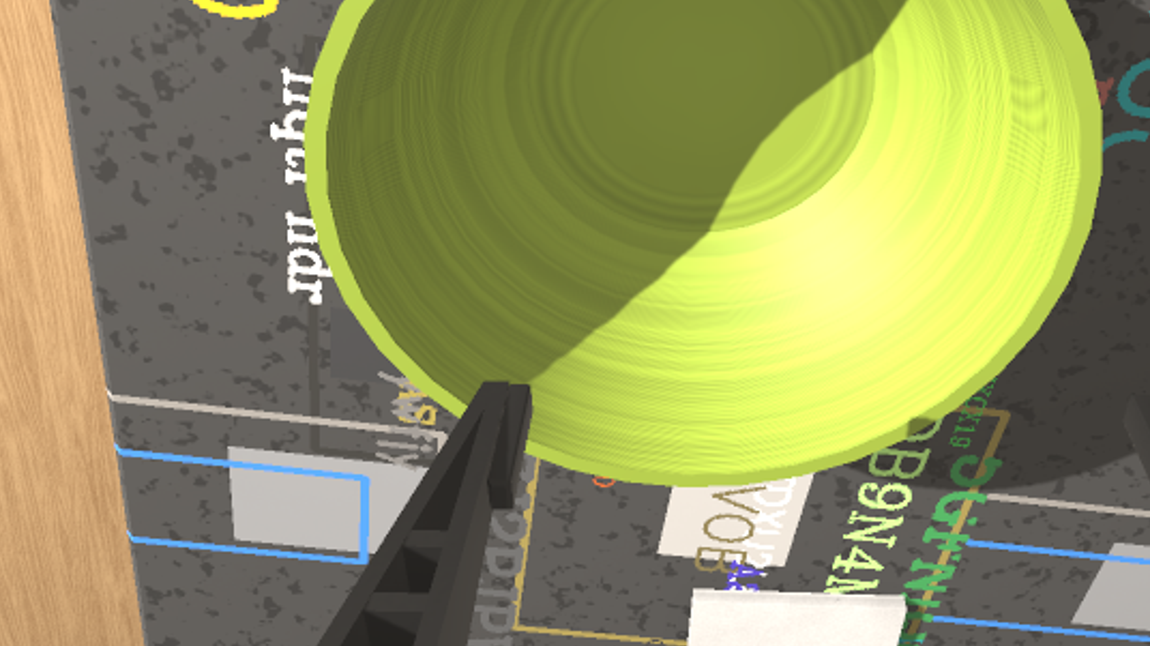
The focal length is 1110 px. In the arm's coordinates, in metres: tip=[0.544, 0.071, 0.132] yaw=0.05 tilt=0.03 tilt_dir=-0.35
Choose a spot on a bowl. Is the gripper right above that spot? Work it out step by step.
Bowl: at (704, 144)
Spot straight below the gripper: (778, 80)
Error right in the picture ≈ -0.012 m
Error up in the picture ≈ -0.012 m
Picture right, in the arm's axes = (cos(yaw), sin(yaw)) = (cos(0.05), sin(0.05)) = (0.999, 0.050)
Picture up, in the arm's axes = (-sin(yaw), cos(yaw)) = (-0.050, 0.999)
Move = error right × picture right + error up × picture up = -0.012 × (0.999, 0.050) + (-0.012) × (-0.050, 0.999) = (-0.011, -0.013) m
Goal = tip + move = (0.544, 0.071) + (-0.011, -0.013) = (0.533, 0.058) m
Distance to move = √((-0.011)² + (-0.013)²) = 0.017 m
Lined up (within 0.02 m)? 0.017 < 0.02, so yes
